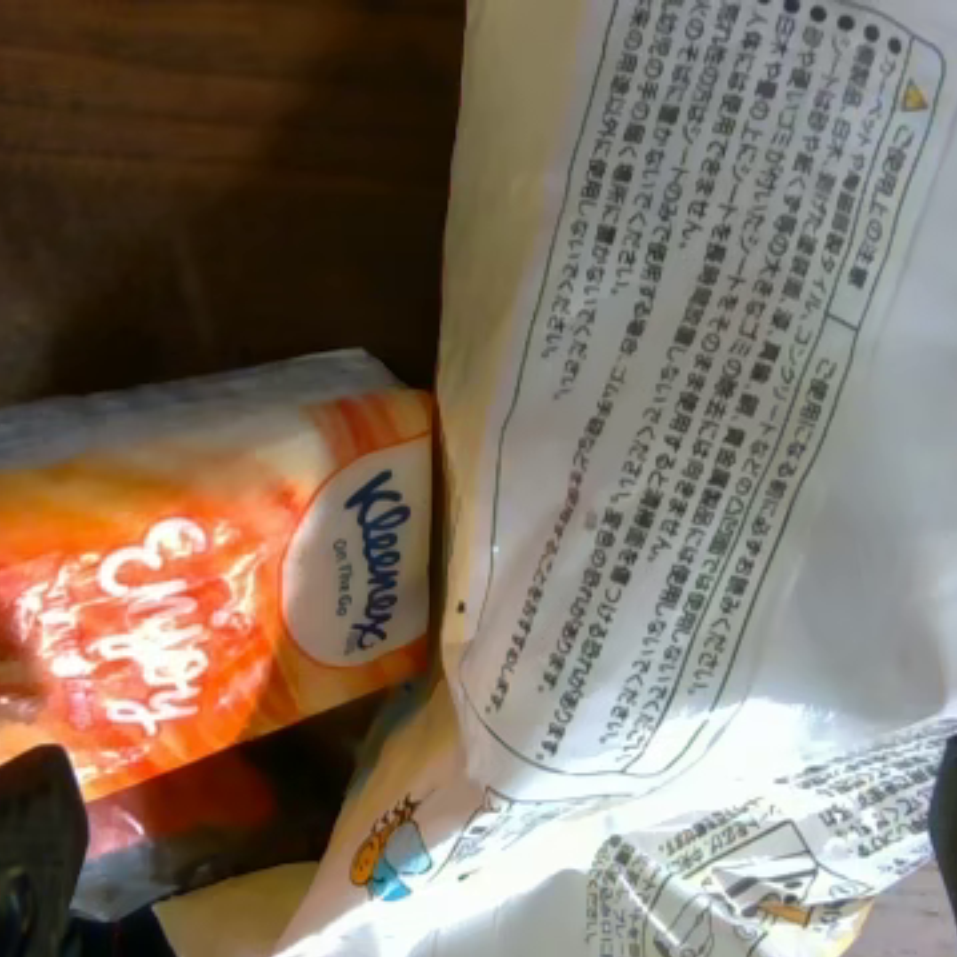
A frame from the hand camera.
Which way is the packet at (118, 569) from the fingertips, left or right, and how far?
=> Left 4.6 centimeters.
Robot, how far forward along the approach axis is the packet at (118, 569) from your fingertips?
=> 1.6 centimeters.
